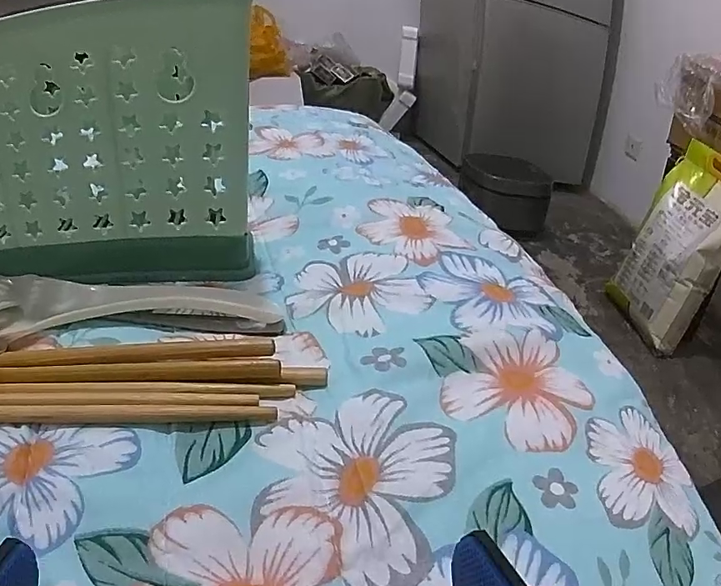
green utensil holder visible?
Yes.
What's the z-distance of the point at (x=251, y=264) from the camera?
26.0 centimeters.
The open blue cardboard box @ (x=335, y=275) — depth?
Not in frame.
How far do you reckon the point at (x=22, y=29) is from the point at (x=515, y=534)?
27.3 centimeters.
